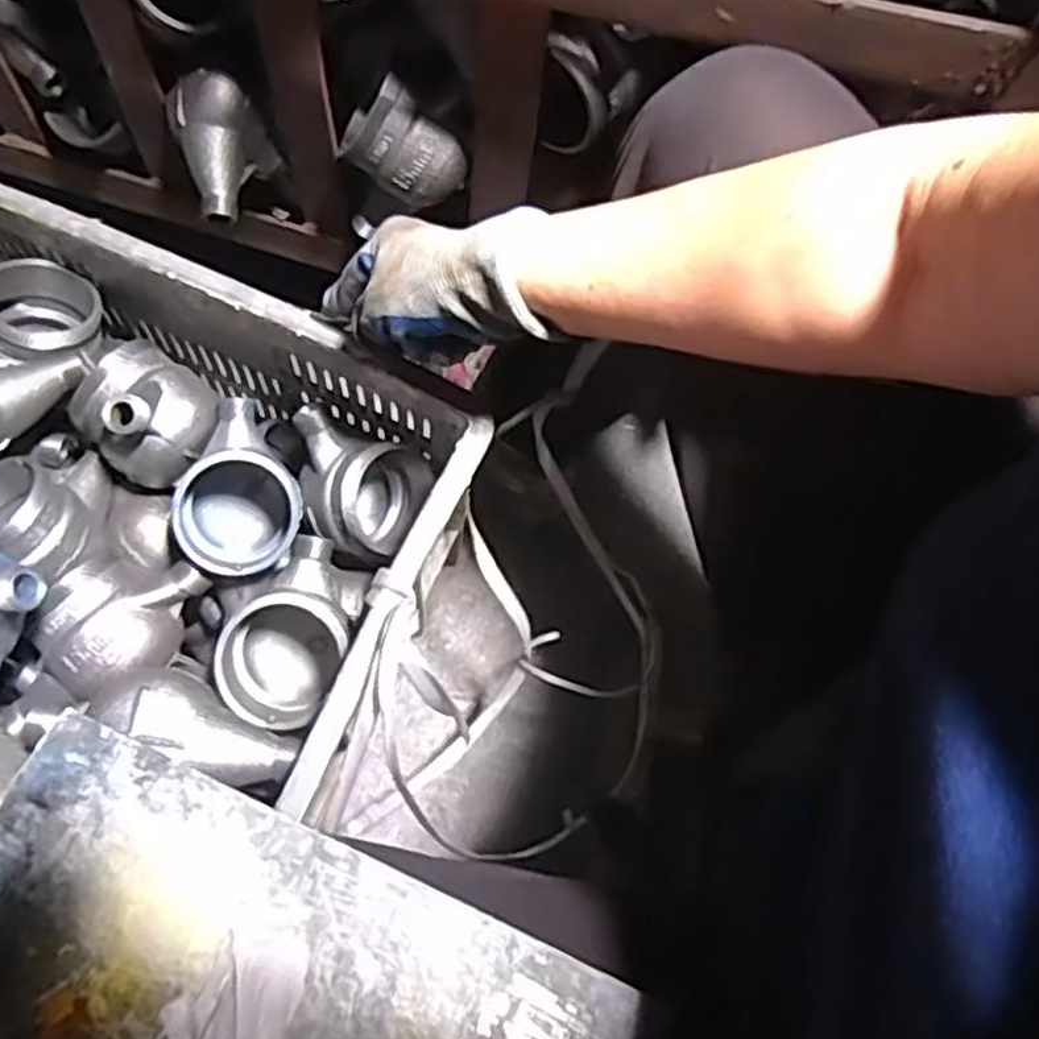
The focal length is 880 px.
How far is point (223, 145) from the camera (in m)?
0.607
